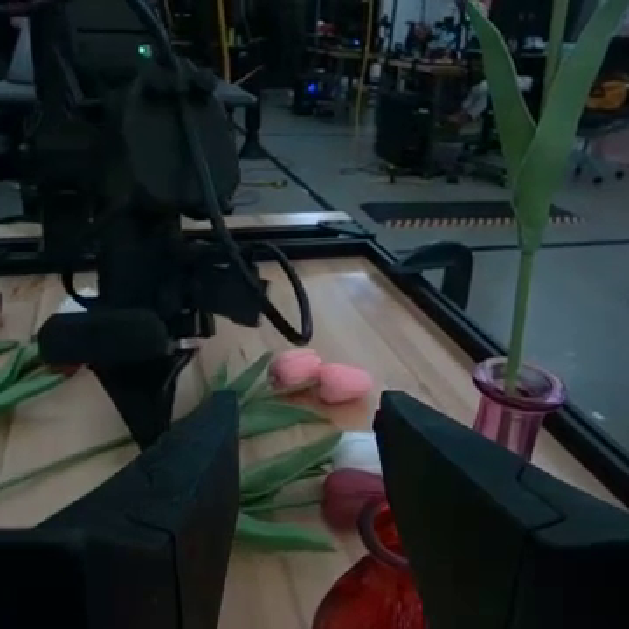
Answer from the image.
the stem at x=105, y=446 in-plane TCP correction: Left by 11.5 centimetres, then down by 16.0 centimetres.
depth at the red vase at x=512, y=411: 20.5 centimetres.
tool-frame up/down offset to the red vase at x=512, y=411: Down by 4.9 centimetres.
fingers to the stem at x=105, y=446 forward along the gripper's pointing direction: 22.9 centimetres.
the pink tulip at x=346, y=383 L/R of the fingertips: Right.
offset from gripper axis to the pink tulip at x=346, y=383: Right by 5.4 centimetres, then down by 14.3 centimetres.
